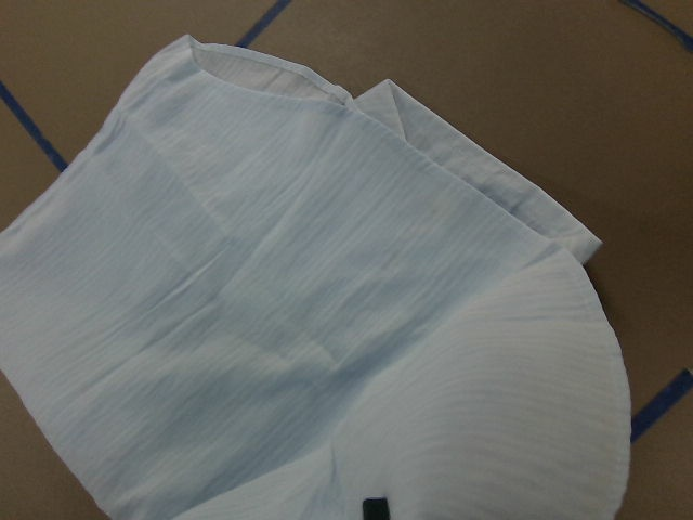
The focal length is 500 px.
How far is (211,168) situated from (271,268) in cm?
9.7

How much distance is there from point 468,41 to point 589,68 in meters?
0.087

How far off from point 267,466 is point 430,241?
190 mm

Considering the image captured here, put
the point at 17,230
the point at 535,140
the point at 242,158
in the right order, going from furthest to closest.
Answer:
the point at 17,230, the point at 242,158, the point at 535,140

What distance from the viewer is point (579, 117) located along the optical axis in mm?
339

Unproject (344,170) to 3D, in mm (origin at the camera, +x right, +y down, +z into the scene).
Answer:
(-2, -65, 369)

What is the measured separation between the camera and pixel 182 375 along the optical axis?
14.65 inches

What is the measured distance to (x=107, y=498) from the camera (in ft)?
1.199

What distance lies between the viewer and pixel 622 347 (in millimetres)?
308

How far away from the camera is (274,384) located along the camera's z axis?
1.161ft

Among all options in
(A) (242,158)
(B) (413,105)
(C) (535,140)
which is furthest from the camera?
(A) (242,158)

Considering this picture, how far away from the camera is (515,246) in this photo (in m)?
0.332

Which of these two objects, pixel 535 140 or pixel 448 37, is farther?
pixel 448 37

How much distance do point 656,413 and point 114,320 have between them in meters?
0.383

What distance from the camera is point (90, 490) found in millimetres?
371

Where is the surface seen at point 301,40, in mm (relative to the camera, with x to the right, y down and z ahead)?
(-37, -175, 402)

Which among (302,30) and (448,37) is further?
(302,30)

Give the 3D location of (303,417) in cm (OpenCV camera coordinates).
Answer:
(-3.0, 10.9, 34.3)

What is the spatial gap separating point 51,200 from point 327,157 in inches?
9.55

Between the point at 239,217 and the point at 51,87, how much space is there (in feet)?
0.789

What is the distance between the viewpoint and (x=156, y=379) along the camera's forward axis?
37.6cm

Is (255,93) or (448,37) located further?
(255,93)

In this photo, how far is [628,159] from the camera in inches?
12.87
